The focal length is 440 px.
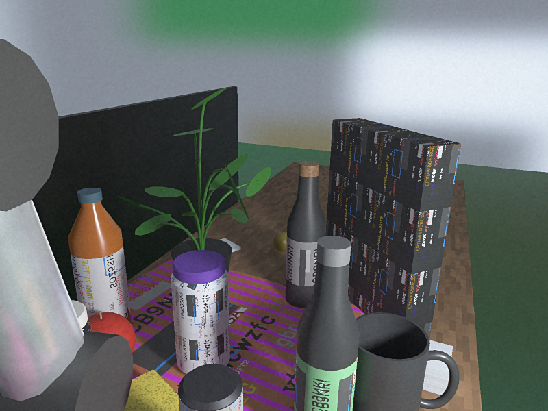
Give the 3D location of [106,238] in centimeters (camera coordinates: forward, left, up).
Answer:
(59.2, 22.5, -4.5)

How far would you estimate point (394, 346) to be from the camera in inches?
20.15

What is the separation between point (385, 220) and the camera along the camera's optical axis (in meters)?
0.618

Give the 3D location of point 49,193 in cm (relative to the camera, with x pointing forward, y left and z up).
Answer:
(87.8, 44.6, 2.4)

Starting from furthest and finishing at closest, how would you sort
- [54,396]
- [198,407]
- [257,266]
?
1. [257,266]
2. [198,407]
3. [54,396]

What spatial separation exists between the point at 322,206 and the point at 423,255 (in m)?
0.589

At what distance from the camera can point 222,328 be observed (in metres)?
0.544

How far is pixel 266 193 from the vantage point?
1.258 m

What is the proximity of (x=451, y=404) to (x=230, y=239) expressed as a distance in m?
0.555

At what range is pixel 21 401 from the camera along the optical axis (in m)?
0.319

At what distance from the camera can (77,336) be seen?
0.336 m

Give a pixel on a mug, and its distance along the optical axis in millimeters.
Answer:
(396, 375), 434 millimeters

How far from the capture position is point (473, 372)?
0.577 metres

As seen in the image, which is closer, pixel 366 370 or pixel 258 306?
pixel 366 370

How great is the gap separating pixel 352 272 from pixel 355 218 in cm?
9.3

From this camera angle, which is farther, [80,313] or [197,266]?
[197,266]

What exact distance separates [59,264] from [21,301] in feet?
2.340

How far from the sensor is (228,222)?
1.050 m

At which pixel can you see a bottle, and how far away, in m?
(303,237), 0.667 m
